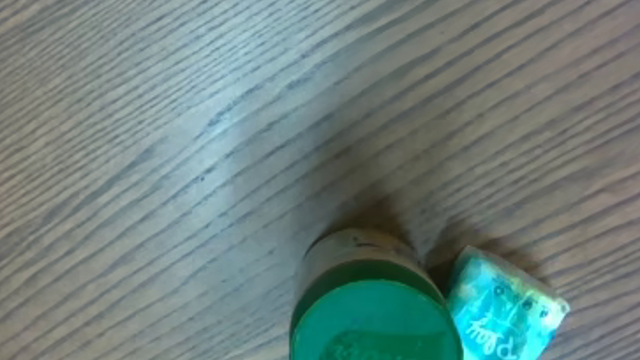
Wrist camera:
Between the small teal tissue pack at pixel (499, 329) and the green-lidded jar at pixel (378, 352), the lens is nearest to the green-lidded jar.
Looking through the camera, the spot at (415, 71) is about 28.6 centimeters away.
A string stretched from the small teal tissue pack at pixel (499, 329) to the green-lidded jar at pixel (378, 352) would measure 8.6 centimeters.
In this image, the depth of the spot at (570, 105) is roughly 28.9 centimeters.
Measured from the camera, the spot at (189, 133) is 28.9 centimeters away.
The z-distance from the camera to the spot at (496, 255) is 30.0 centimeters.
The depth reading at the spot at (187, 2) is 27.9 centimeters.
